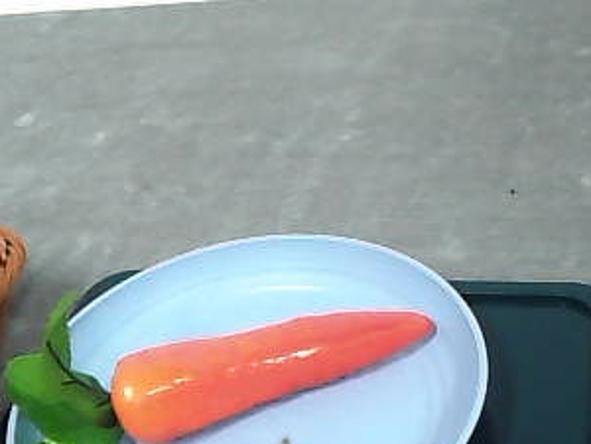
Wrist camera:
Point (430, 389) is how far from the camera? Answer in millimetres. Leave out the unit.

367

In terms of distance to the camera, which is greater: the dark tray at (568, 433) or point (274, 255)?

point (274, 255)

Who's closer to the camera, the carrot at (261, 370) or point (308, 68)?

carrot at (261, 370)

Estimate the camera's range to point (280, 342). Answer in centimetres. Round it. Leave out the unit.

37

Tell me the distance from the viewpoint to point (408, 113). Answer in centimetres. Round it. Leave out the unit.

58

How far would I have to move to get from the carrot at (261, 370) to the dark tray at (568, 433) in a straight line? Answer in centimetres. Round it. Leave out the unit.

12

